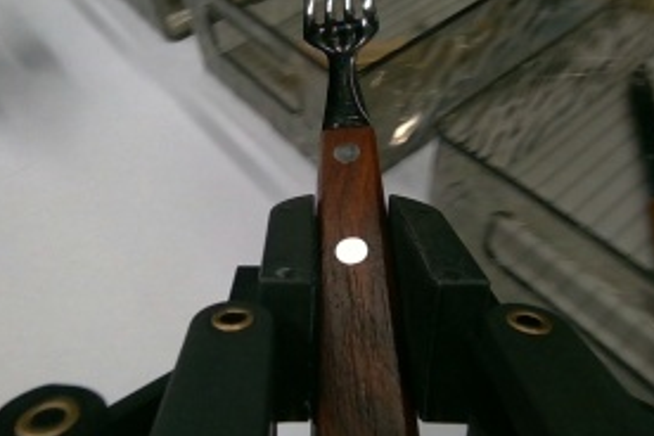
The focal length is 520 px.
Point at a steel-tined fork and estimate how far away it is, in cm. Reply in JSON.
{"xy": [337, 24], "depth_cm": 15.4}
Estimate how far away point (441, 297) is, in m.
0.07
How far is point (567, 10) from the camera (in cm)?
29.0
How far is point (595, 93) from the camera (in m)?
0.29
